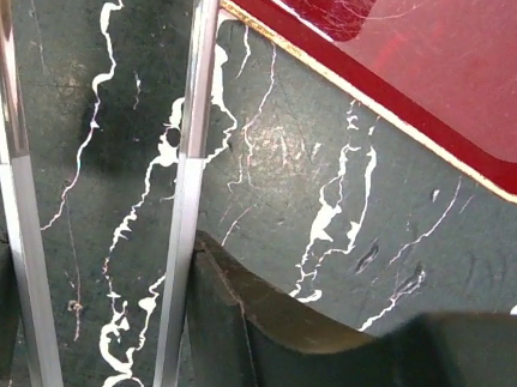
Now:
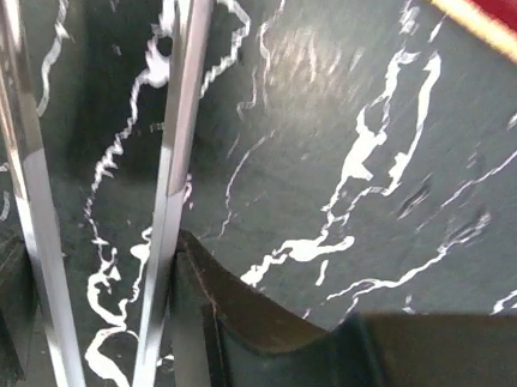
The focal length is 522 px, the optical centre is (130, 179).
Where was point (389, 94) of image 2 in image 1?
[342, 174]
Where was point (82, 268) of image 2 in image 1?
[96, 319]
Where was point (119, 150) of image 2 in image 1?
[133, 217]
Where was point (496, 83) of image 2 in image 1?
[418, 168]
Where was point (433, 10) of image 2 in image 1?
[370, 112]
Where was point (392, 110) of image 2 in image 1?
[345, 187]
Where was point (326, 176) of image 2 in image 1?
[298, 239]
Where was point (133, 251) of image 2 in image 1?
[141, 303]
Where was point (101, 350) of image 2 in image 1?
out of view
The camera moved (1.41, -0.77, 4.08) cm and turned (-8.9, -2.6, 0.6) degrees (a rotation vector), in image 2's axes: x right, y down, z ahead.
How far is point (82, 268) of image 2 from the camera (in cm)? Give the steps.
In image 1: (96, 319)
Lens distortion: small
Corrected for the turn = (96, 319) rotated by (8.9, 2.6, -0.6) degrees = (121, 235)
Disparity in x = 121 − 82 = 39 px
Pixels from centre = 121 − 130 = -9 px
Depth = (focal length × move right − pixels from centre × move ahead) / disparity = (522 × 1.41 − (-9) × 4.08) / 39 = (736.02 − (-36.72)) / 39 = 772.74 / 39 = 19.8 cm
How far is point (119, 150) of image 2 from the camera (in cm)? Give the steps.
In image 1: (133, 217)
Lens distortion: small
Corrected for the turn = (133, 217) rotated by (8.9, 2.6, -0.6) degrees = (157, 136)
Disparity in x = 157 − 119 = 38 px
Pixels from centre = 157 − 130 = 27 px
Depth = (focal length × move right − pixels from centre × move ahead) / disparity = (522 × 1.41 − 27 × 4.08) / 38 = (736.02 − 110.16) / 38 = 625.86 / 38 = 16.5 cm
